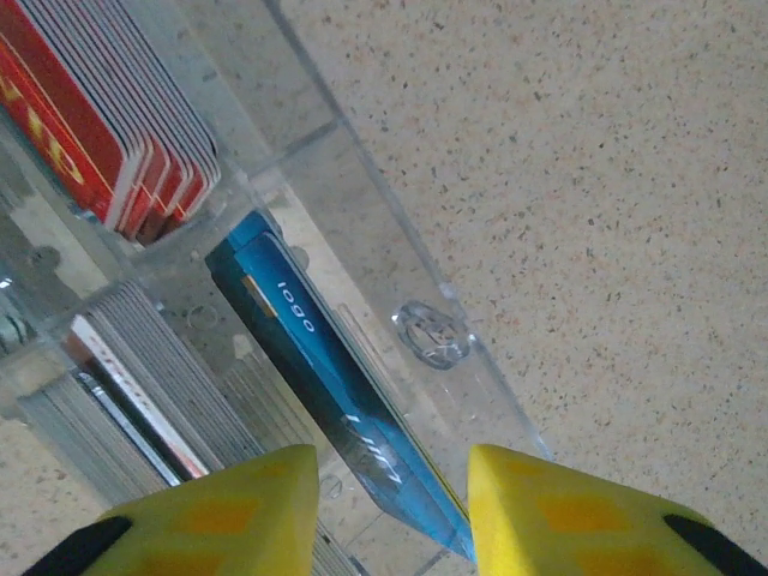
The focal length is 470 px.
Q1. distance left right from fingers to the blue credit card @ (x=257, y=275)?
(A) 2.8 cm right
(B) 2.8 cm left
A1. (B) 2.8 cm left

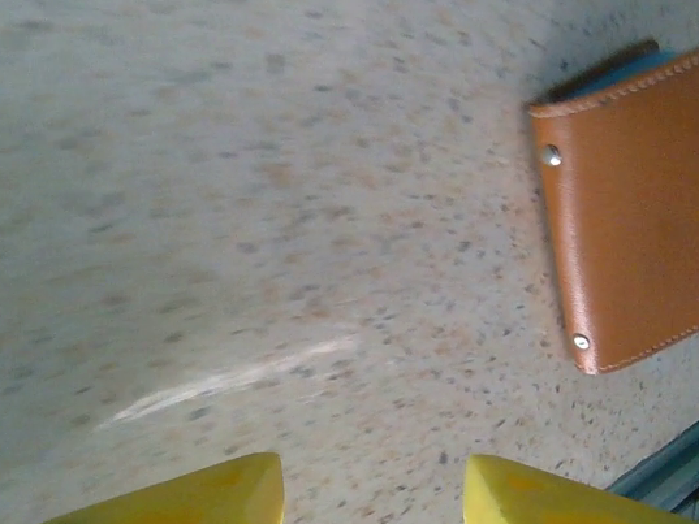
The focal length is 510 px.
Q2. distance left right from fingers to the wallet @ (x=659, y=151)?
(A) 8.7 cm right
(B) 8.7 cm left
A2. (A) 8.7 cm right

